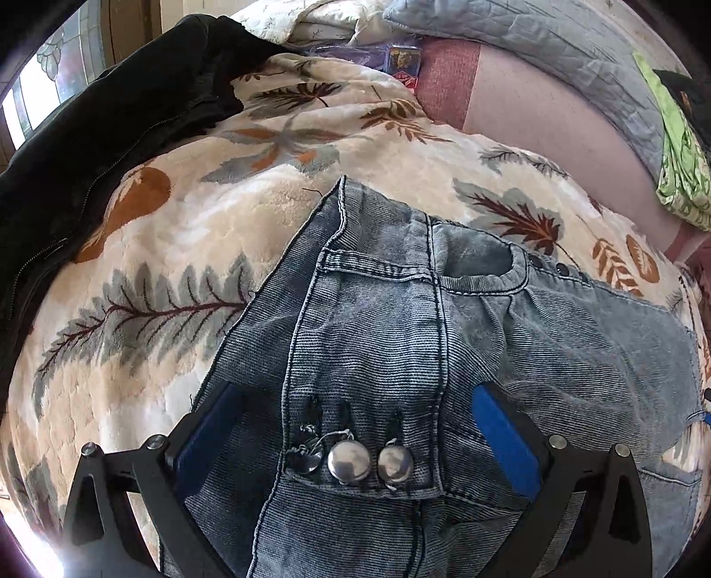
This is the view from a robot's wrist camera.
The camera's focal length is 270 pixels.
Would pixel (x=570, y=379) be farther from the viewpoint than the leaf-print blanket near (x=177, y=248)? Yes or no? No.
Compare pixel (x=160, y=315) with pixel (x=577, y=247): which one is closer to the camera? Pixel (x=160, y=315).
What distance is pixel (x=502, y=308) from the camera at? Around 13.5 cm.
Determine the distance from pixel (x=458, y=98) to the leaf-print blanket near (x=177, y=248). Around 46.2 cm.
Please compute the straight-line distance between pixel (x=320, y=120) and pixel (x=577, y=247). Around 31.4 cm.
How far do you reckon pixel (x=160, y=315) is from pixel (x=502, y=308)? Around 19.6 cm.
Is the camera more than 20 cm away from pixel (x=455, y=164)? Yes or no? Yes.
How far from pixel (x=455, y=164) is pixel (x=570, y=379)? Around 25.1 cm.
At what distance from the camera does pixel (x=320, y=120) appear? Around 24.3 cm.
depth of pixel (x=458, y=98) Around 33.3 cm.
